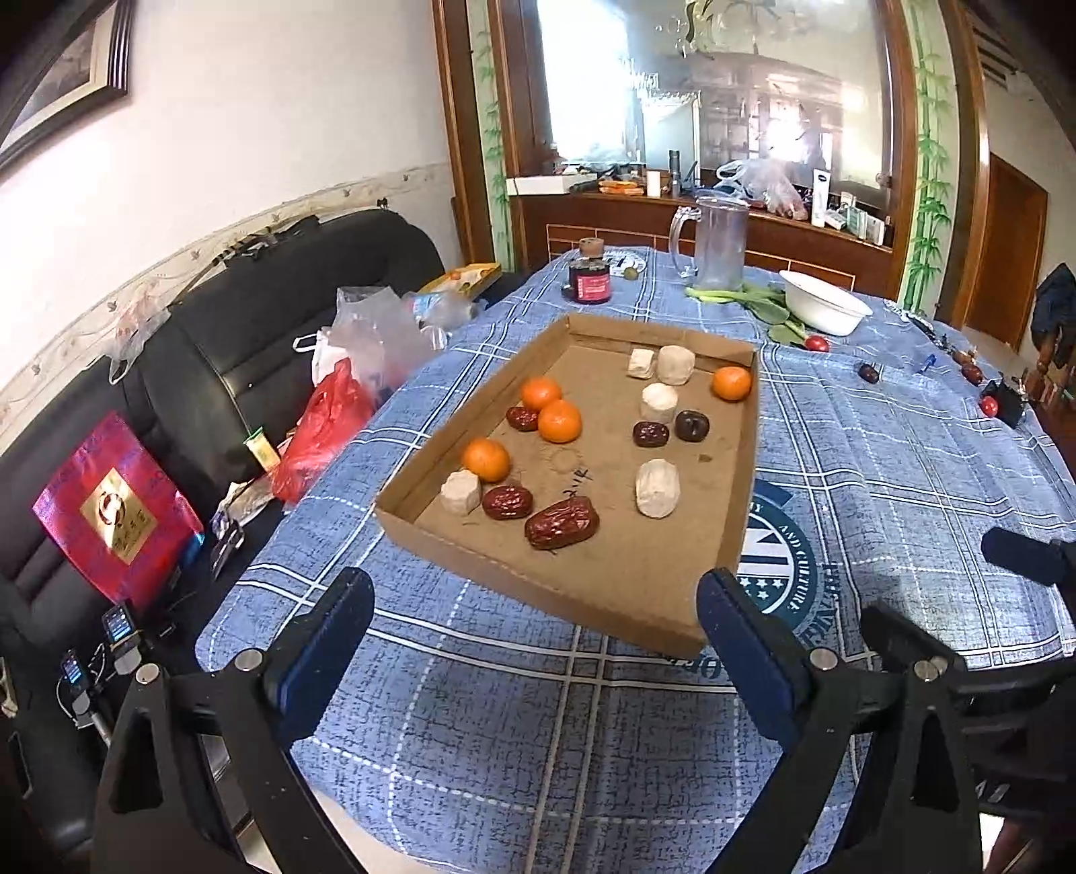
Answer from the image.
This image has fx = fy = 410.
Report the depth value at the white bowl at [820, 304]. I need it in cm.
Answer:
The camera depth at the white bowl at [820, 304] is 42.2 cm.
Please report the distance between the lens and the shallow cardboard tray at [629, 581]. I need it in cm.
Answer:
The camera sees the shallow cardboard tray at [629, 581] at a depth of 22.4 cm.
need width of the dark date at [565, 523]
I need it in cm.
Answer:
In reality, the dark date at [565, 523] is 2.5 cm wide.
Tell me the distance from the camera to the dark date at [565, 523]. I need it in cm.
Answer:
Relative to the camera, the dark date at [565, 523] sits at a depth of 23.6 cm.
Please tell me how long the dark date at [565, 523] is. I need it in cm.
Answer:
The object referred to as the dark date at [565, 523] is roughly 4.4 cm long.
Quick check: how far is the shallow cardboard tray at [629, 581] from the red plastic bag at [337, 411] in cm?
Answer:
The Euclidean distance from the shallow cardboard tray at [629, 581] to the red plastic bag at [337, 411] measures 63.2 cm.
